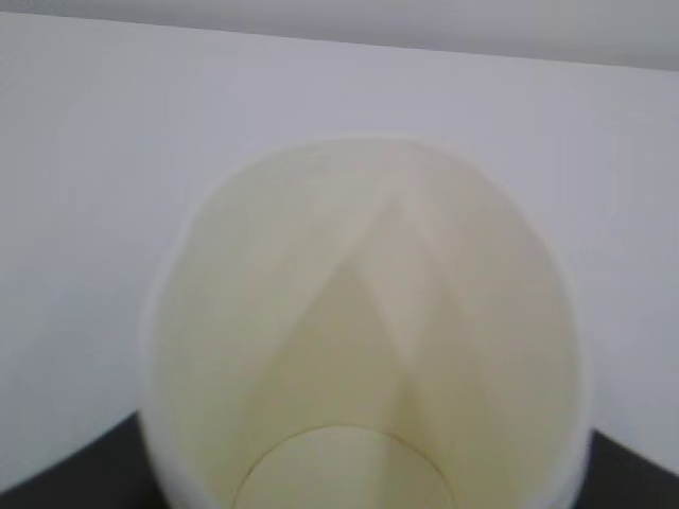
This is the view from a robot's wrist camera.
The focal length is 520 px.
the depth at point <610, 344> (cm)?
roughly 17 cm
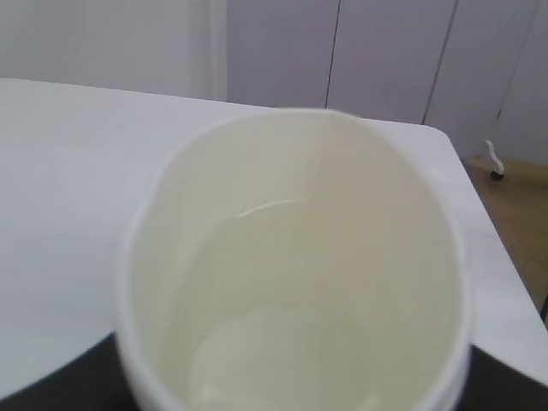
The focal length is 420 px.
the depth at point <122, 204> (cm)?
roughly 32 cm
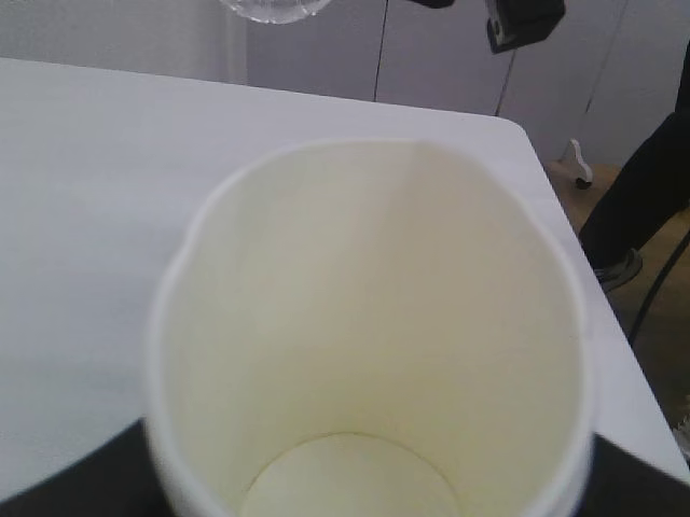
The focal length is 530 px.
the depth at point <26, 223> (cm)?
roughly 30 cm
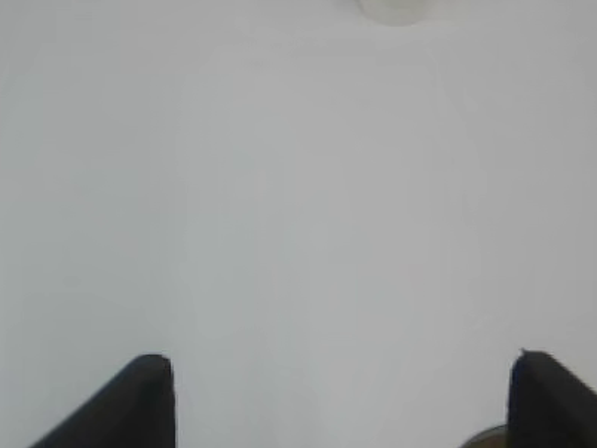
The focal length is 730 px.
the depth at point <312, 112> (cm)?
roughly 42 cm
